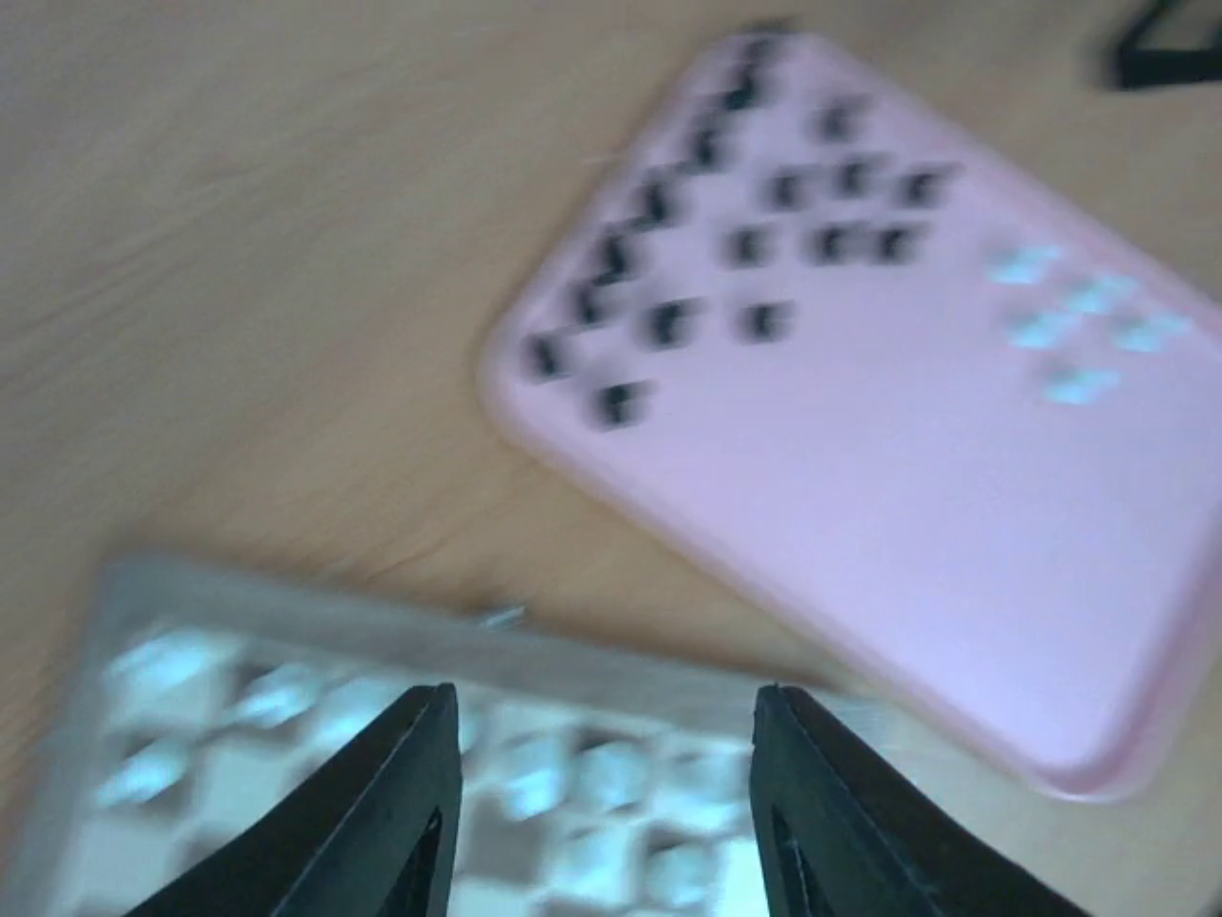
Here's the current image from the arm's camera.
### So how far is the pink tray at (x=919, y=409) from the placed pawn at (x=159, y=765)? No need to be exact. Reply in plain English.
The pink tray at (x=919, y=409) and the placed pawn at (x=159, y=765) sit about 32 cm from each other.

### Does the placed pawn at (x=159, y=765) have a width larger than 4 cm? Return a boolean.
false

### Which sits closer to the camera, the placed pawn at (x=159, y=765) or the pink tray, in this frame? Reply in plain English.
Of the placed pawn at (x=159, y=765) and the pink tray, the shallower in depth is the placed pawn.

